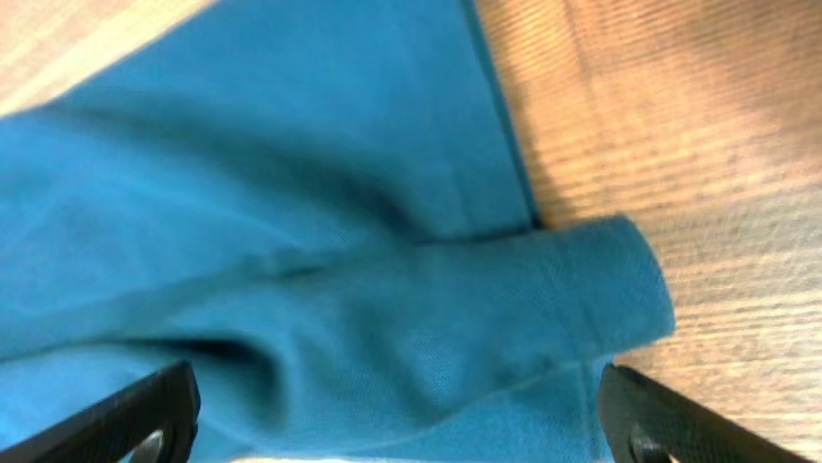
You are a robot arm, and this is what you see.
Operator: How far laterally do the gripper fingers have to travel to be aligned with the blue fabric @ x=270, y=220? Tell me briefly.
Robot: Estimate: 5.6 cm to the left.
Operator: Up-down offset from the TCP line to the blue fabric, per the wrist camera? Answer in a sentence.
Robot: It's 0.5 cm up.
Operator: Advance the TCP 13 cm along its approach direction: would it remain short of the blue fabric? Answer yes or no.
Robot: no
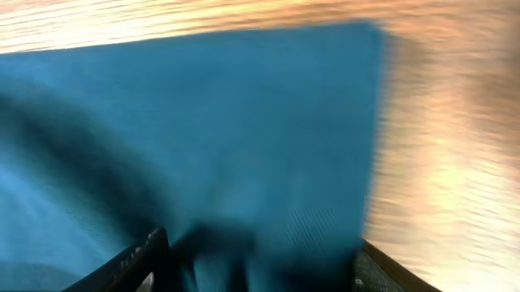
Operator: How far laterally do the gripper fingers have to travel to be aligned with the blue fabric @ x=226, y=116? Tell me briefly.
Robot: Estimate: 1.2 cm to the left.
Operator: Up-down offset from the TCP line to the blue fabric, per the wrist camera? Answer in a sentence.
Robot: It's 3.8 cm up.
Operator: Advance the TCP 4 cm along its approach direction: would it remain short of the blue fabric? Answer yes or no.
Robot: no
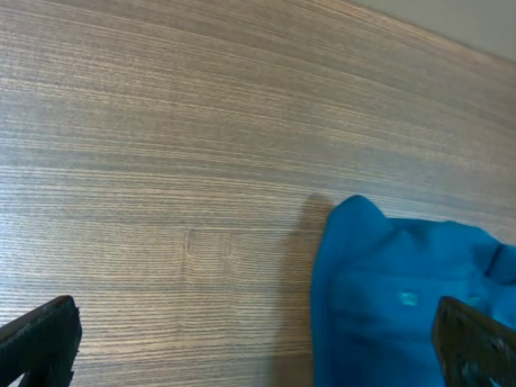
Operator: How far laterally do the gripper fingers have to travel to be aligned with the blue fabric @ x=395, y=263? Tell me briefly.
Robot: Estimate: 12.0 cm to the right.
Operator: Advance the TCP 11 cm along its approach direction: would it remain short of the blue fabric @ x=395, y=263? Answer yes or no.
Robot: yes
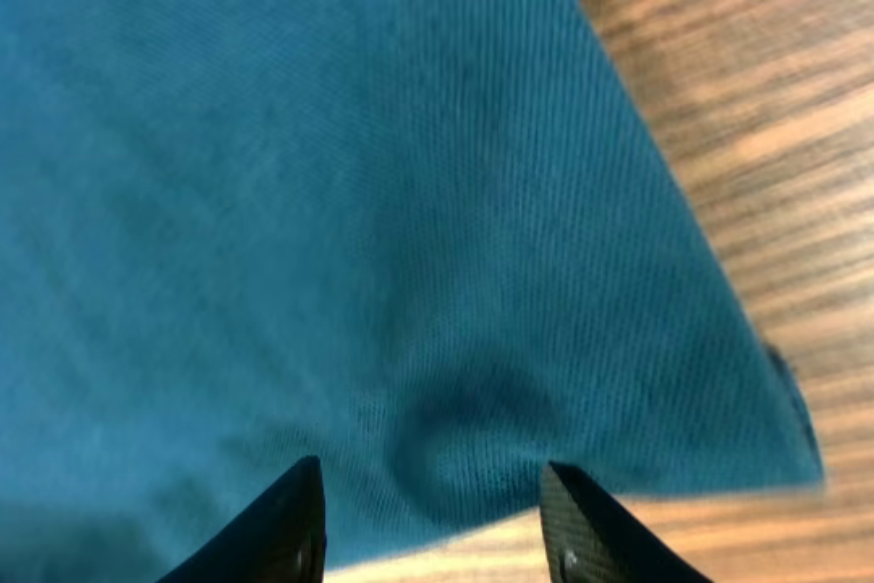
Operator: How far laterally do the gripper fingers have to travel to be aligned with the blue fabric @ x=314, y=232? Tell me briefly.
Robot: Estimate: 2.3 cm to the left.
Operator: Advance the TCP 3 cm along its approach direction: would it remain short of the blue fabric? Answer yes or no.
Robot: no
